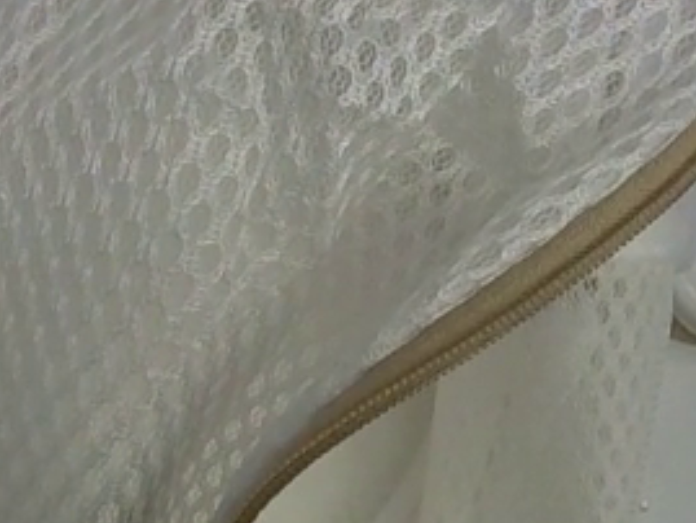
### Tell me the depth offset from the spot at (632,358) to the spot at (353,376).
-1.9 in

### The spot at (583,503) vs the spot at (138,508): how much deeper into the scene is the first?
1.7 in

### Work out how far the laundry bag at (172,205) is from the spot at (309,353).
1.2 in

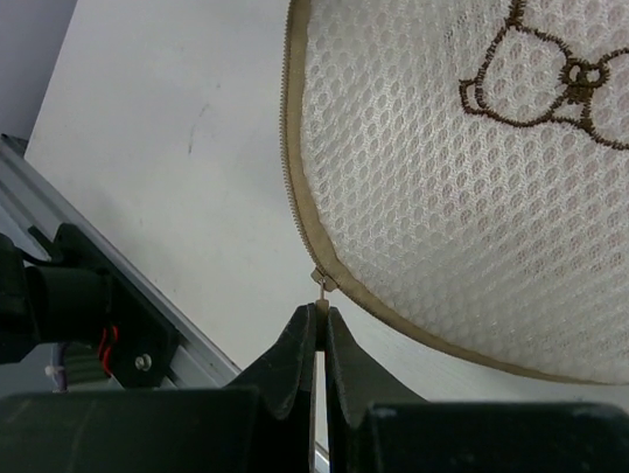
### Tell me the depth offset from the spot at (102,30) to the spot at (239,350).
-5.7 in

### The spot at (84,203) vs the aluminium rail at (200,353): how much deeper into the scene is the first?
4.4 in

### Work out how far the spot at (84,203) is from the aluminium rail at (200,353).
8.5 in

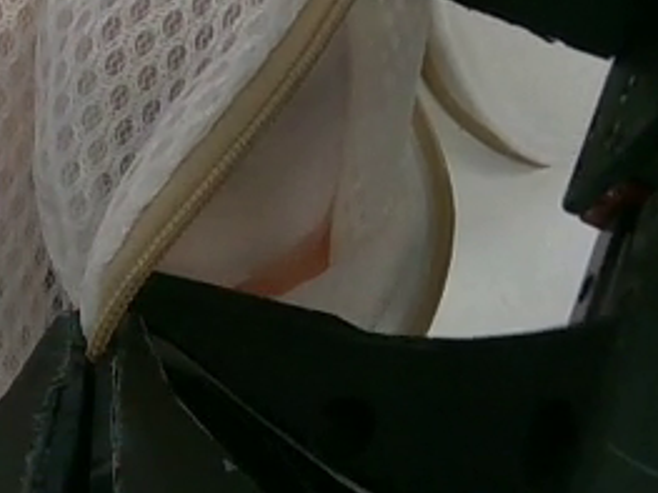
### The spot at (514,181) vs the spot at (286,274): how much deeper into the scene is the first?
5.6 in

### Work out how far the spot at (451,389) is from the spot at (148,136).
2.2 in

